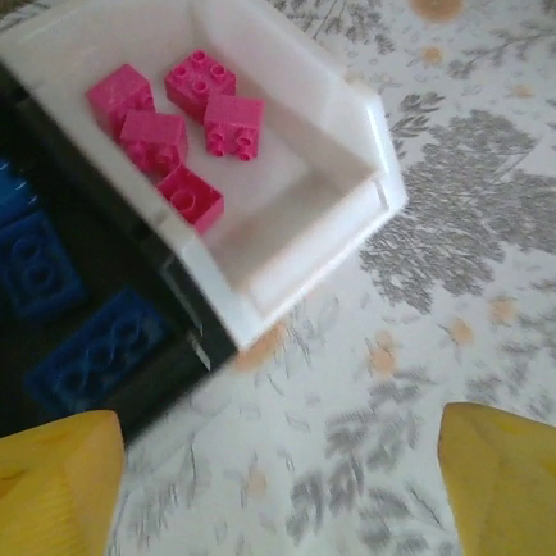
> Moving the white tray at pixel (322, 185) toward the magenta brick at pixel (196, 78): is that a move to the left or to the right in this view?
Left
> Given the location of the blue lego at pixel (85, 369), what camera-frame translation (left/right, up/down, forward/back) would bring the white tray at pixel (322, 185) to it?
4.6 inches to the left / 3.7 inches down / 2.7 inches back
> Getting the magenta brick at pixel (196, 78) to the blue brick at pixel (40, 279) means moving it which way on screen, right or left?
Left
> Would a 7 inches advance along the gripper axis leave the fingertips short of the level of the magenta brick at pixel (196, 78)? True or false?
True
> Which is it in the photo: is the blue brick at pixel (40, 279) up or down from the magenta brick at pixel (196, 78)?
Down
